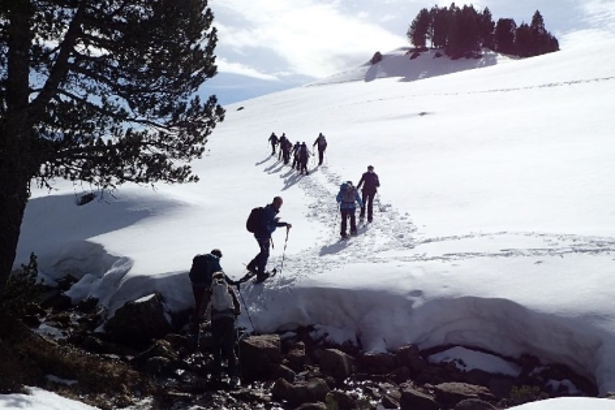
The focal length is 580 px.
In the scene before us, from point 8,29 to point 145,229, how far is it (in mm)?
12580

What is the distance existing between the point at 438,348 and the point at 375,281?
216 centimetres

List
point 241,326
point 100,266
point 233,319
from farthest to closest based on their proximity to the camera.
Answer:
point 100,266 → point 241,326 → point 233,319

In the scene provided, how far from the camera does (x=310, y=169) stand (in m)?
33.4

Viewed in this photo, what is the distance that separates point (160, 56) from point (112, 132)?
5.76 feet

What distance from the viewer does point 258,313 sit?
13052mm

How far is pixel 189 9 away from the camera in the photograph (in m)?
11.3

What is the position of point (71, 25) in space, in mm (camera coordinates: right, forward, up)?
(-4242, 10418, 3221)

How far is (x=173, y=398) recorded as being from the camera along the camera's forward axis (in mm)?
9650

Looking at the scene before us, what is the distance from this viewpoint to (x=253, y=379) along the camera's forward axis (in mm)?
10800

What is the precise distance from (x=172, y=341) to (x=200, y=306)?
3.53 ft

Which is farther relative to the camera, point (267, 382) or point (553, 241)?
point (553, 241)

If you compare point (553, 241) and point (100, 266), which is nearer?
point (553, 241)

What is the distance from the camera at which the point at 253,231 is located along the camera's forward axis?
14.4 metres

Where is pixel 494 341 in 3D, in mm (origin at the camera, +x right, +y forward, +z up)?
(3459, 10734, -2535)

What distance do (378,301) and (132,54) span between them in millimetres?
6919

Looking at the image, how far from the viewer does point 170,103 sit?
38.9 feet

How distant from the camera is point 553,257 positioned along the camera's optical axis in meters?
12.4

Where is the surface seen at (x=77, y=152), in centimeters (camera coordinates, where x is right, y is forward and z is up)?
(-441, 1106, 100)

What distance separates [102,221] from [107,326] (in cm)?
1057

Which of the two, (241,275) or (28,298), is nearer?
(28,298)

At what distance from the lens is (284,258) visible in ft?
51.2

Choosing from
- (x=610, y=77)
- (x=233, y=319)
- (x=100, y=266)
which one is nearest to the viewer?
(x=233, y=319)
